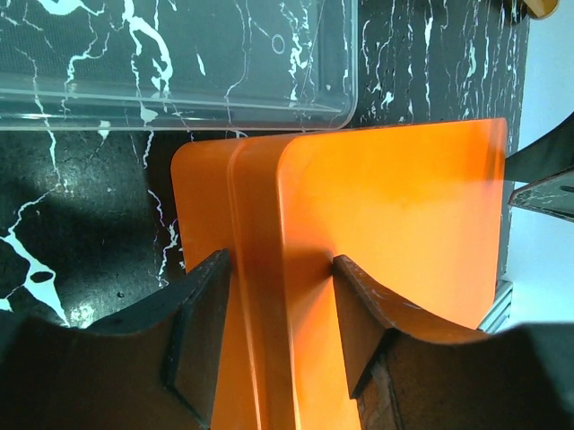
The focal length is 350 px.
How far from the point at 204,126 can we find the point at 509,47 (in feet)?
1.823

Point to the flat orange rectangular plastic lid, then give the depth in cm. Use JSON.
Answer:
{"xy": [404, 225], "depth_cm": 19.0}

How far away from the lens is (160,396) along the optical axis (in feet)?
0.221

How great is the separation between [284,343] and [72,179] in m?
0.108

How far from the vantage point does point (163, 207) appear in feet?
0.564

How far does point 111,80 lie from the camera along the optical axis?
0.148 m

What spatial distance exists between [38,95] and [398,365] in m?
0.153

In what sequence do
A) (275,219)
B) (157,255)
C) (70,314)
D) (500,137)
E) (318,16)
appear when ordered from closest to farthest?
(275,219) < (70,314) < (157,255) < (318,16) < (500,137)

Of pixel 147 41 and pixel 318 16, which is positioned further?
pixel 318 16

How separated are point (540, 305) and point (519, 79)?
44.7 cm

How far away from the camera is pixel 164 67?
16.4 centimetres

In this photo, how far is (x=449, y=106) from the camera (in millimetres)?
397

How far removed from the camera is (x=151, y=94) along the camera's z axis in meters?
0.161

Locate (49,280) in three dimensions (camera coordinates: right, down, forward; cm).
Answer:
(-9.7, 2.6, 14.1)

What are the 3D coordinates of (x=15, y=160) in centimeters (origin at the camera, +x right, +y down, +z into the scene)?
(-10.2, -2.1, 12.9)

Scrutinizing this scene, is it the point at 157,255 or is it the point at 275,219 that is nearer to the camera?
the point at 275,219

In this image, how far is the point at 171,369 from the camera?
0.242ft

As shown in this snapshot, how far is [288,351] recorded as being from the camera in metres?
0.129
